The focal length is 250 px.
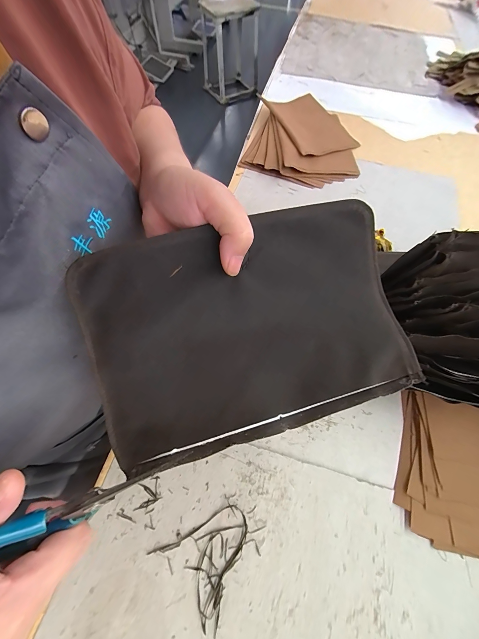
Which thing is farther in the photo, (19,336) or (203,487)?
(203,487)

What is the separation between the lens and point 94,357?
0.568 feet

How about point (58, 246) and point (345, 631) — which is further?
point (345, 631)

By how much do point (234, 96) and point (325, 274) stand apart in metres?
2.556

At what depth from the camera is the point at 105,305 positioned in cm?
17.2

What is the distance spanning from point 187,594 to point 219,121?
106.74 inches

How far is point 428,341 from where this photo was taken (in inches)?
8.91

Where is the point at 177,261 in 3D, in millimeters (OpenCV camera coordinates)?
(-43, -40, 176)

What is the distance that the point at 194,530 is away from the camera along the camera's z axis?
230 mm

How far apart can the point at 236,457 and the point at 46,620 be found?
0.186 metres

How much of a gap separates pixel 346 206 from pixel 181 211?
0.392 feet

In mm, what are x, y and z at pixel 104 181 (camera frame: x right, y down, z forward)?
(-97, -99, 182)

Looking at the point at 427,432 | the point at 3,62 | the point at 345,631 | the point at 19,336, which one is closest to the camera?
the point at 3,62

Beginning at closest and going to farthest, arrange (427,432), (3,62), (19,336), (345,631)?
(3,62) → (19,336) → (345,631) → (427,432)

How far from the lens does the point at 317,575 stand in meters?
0.221

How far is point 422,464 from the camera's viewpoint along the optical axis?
25.5 cm

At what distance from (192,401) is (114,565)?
6.85 inches

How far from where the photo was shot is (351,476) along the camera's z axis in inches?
9.98

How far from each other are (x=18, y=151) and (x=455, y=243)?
0.977 feet

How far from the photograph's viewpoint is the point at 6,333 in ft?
0.539

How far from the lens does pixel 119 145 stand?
0.637ft

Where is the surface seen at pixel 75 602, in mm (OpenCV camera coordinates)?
(-132, 228, 205)
